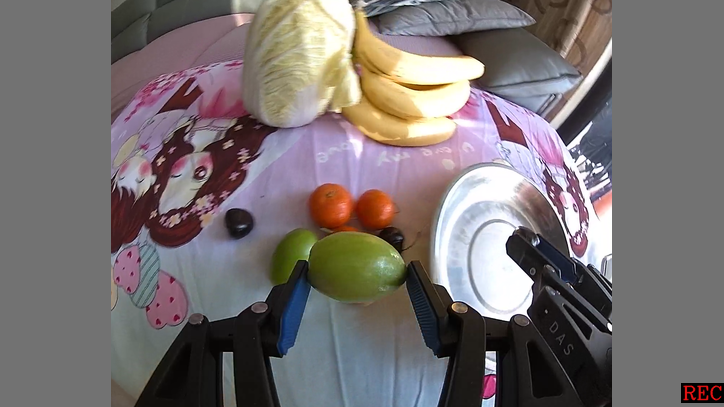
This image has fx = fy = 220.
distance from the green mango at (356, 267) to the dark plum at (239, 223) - 13.2 centimeters.
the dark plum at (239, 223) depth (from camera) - 17.6 centimeters.
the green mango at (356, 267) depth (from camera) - 9.9 centimeters.
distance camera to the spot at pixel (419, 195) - 23.3 centimeters.
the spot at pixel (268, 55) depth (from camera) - 14.5 centimeters.
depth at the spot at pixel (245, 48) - 14.9 centimeters.
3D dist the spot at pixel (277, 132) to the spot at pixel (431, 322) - 25.5 centimeters.
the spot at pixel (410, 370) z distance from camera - 15.1 centimeters.
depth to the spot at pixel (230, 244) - 18.1 centimeters.
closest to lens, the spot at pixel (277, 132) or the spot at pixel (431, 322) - The spot at pixel (431, 322).
